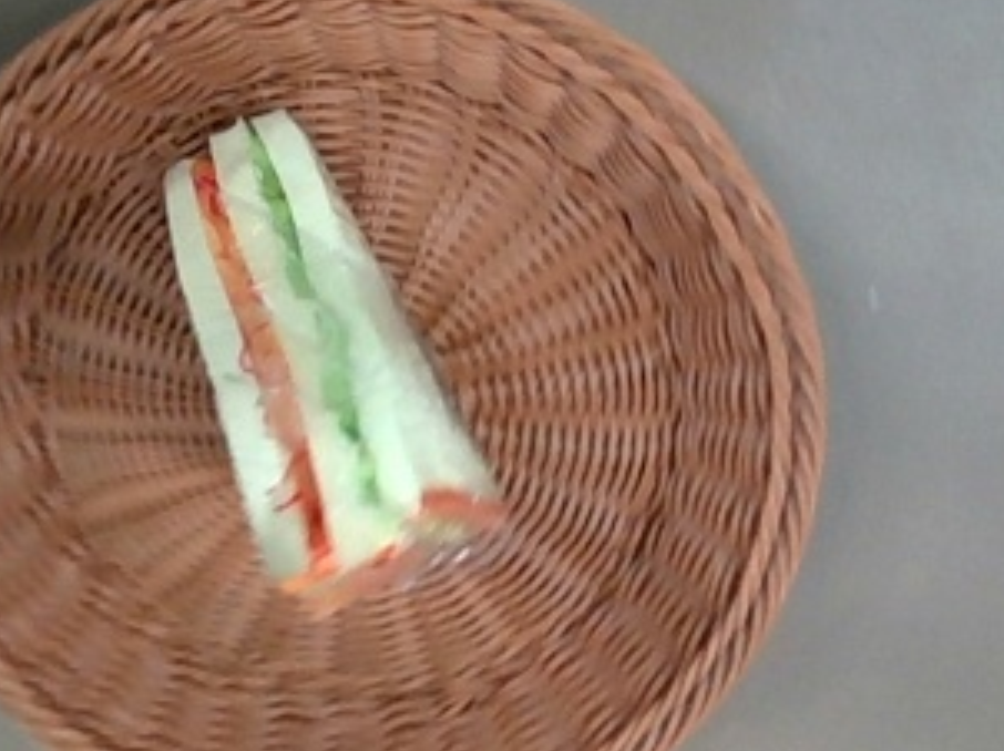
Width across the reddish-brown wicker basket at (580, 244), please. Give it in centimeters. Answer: 29.0 centimeters
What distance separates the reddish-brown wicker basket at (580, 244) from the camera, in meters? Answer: 0.412 meters
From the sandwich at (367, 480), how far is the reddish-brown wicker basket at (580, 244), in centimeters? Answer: 12.6 centimeters
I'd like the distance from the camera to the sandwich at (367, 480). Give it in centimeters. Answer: 32.7 centimeters
